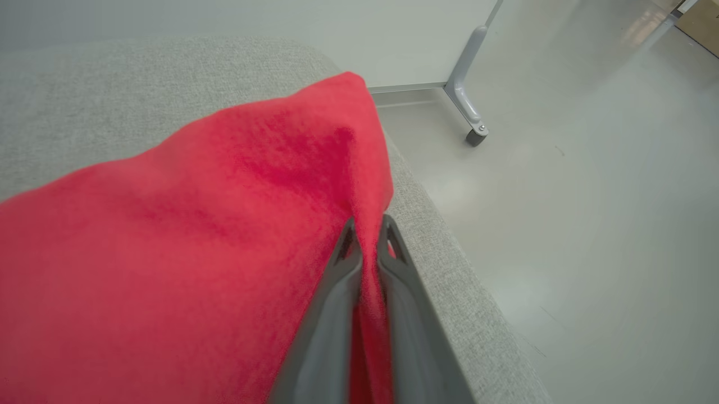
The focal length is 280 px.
the surface at <254, 55> depth from viewpoint = 25.9 centimeters
the surface at <246, 83> depth from viewpoint = 23.6 centimeters
the surface at <104, 150> depth from viewpoint = 17.2 centimeters
